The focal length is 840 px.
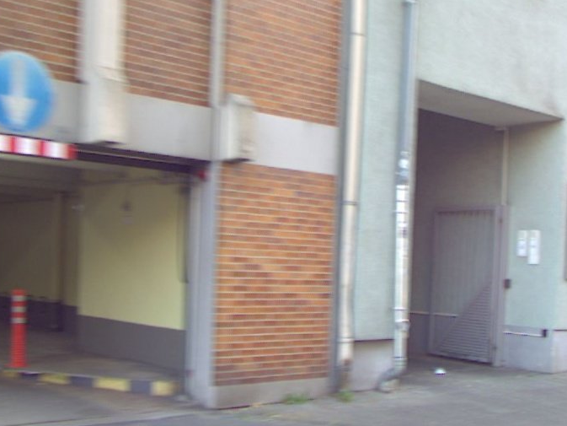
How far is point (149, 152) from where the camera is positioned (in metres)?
7.21

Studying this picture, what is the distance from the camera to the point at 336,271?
8.32m

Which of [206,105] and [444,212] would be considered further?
[444,212]

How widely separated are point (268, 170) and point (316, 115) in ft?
2.72

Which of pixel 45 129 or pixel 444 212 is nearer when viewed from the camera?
pixel 45 129

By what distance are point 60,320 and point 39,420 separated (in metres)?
6.26

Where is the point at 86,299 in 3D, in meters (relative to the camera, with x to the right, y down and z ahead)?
(-2.44, 1.03, 10.16)

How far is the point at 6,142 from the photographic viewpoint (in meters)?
6.16

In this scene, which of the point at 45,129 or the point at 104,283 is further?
the point at 104,283

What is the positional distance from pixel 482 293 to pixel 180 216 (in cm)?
489

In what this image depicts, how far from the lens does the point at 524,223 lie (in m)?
11.3

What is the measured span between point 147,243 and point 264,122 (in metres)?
2.23

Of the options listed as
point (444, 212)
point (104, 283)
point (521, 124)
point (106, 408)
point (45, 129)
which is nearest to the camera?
point (45, 129)

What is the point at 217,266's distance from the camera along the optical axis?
7.40 metres

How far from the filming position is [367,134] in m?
8.42

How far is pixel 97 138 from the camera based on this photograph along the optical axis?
21.2 feet

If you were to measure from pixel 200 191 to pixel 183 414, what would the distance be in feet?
6.45

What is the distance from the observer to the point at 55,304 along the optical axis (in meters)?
12.4

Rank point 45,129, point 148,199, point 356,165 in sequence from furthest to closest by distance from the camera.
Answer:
point 148,199 → point 356,165 → point 45,129

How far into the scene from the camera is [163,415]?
6.90 meters

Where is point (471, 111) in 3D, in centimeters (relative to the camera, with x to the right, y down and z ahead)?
(240, -123, 1099)

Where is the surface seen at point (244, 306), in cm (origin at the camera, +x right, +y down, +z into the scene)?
(-36, 82, 753)

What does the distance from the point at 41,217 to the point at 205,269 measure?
6507mm
